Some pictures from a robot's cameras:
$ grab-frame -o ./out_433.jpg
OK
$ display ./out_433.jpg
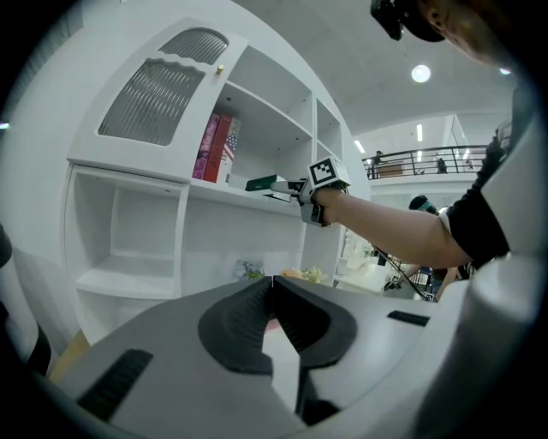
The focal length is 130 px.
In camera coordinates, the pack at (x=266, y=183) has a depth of 40.2cm.
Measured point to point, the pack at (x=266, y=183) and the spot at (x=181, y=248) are 40.9cm apart.
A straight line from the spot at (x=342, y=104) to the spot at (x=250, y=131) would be 530.9cm long.
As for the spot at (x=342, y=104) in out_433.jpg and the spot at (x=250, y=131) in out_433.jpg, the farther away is the spot at (x=342, y=104) in out_433.jpg.
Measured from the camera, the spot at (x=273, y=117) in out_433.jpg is 40.6cm away.
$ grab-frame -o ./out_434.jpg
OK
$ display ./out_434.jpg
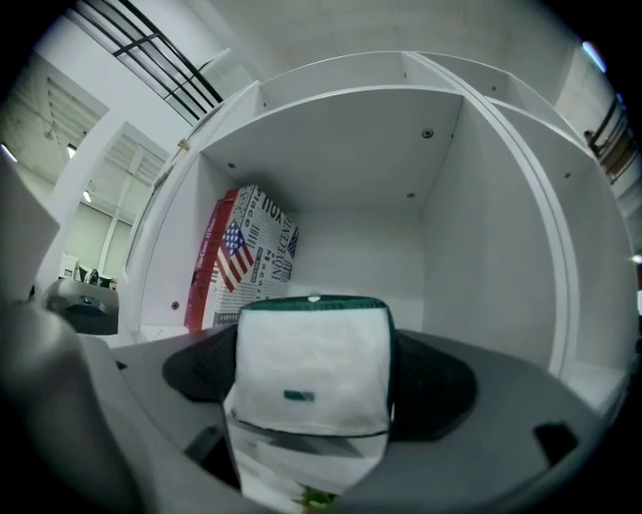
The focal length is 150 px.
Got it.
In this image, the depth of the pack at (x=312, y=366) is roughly 6.5cm.
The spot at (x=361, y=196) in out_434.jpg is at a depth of 28.4cm.
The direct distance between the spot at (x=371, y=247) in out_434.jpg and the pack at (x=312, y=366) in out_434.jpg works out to 27.3cm.
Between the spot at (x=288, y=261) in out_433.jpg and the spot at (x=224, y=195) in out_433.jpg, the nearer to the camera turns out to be the spot at (x=224, y=195) in out_433.jpg.
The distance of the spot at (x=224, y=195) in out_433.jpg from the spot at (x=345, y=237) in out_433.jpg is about 133.1cm.
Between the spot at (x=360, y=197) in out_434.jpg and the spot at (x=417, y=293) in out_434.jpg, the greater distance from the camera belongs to the spot at (x=360, y=197) in out_434.jpg.
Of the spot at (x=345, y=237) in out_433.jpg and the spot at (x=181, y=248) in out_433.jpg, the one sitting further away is the spot at (x=345, y=237) in out_433.jpg.
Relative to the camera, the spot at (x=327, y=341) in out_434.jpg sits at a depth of 6.7cm.
